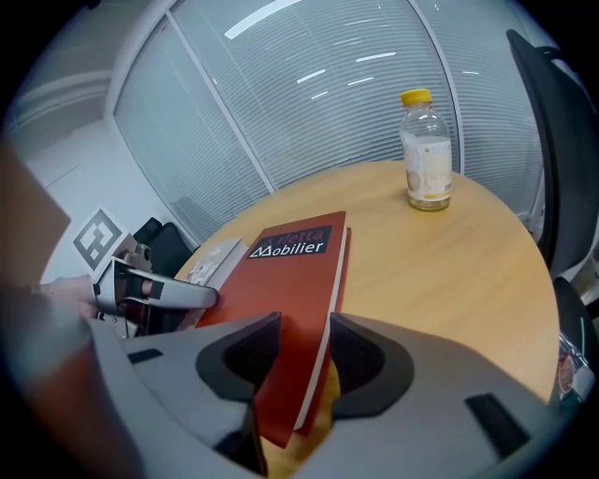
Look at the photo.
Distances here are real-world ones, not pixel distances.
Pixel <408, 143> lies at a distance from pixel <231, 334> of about 26.9 cm.
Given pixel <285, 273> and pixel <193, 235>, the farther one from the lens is pixel <193, 235>.
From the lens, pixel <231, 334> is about 6.6 cm away.
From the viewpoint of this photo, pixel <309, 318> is 11.2 cm away.
